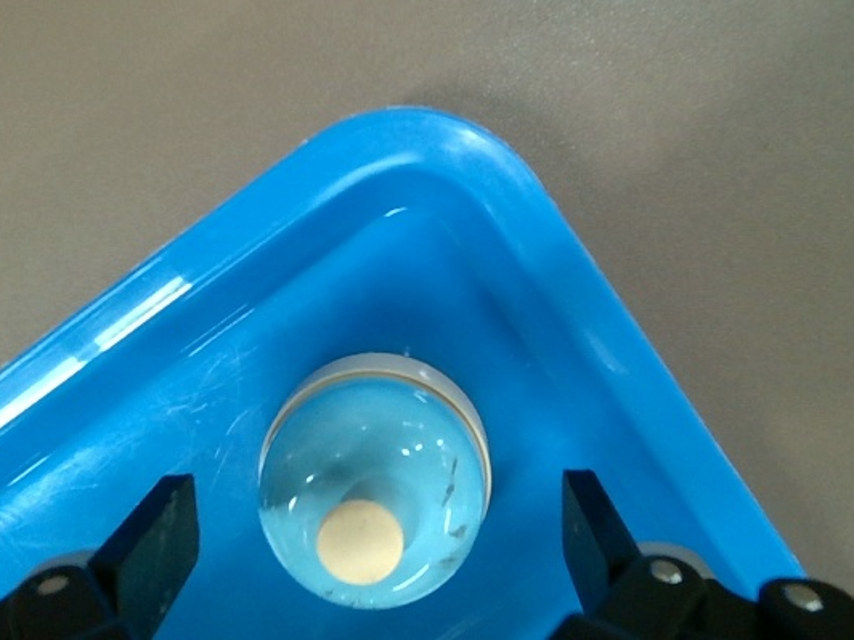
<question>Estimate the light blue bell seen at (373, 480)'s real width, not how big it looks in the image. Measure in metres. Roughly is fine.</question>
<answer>0.06 m.</answer>
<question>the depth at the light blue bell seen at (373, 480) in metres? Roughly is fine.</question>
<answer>0.14 m.</answer>
